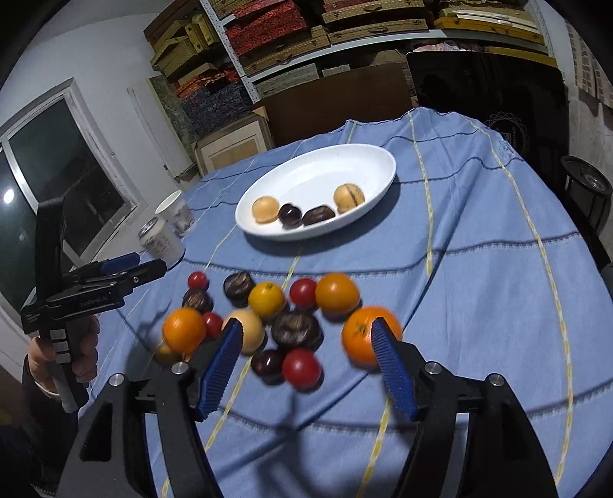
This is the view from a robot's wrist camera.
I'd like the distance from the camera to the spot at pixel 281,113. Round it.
120 cm
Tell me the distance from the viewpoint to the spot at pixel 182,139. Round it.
142 cm
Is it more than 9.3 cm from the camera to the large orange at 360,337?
yep
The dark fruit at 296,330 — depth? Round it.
19 cm
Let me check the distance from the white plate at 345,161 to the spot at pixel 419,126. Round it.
21 cm
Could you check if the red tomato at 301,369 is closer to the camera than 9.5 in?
yep
